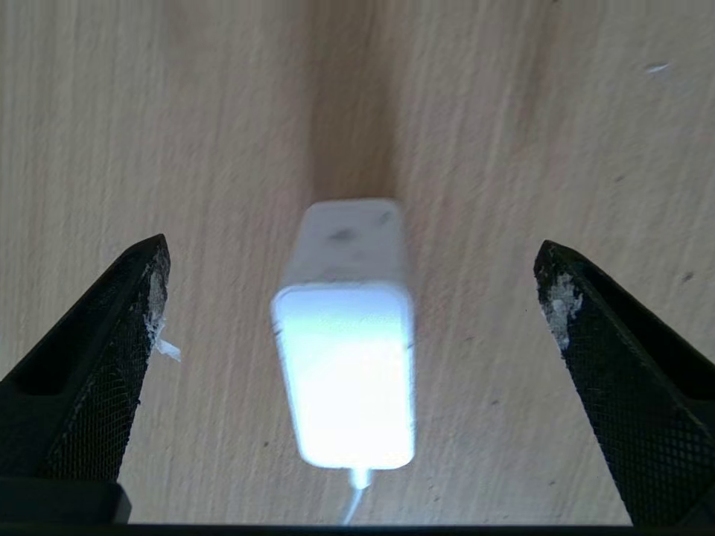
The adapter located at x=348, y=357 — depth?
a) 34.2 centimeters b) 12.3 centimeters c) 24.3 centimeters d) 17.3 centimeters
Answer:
b)
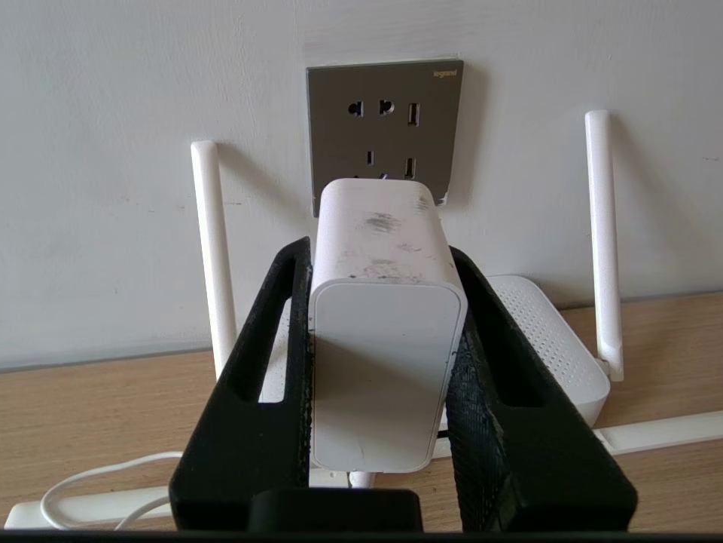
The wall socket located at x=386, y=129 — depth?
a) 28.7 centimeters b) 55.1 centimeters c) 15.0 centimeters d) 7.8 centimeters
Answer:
a)
